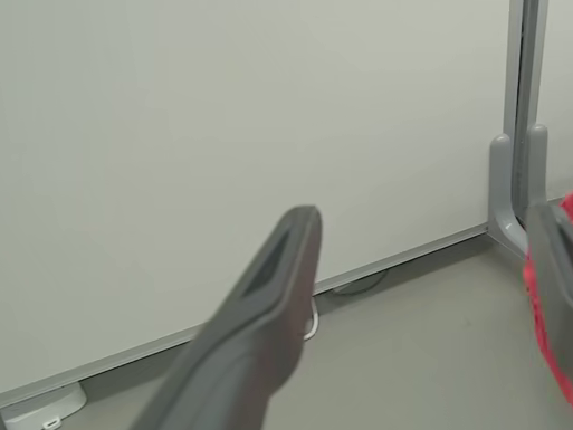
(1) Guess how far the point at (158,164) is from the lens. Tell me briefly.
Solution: The depth of the point at (158,164) is 27.3 in.
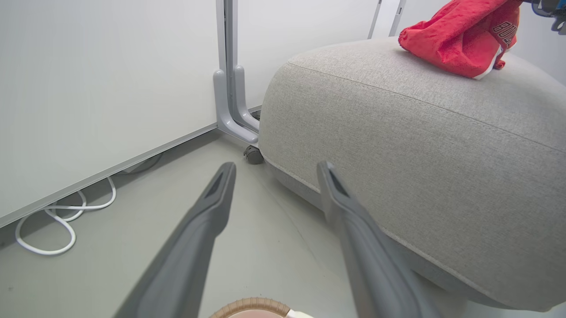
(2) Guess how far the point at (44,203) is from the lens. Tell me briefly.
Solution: The depth of the point at (44,203) is 16.0 in.
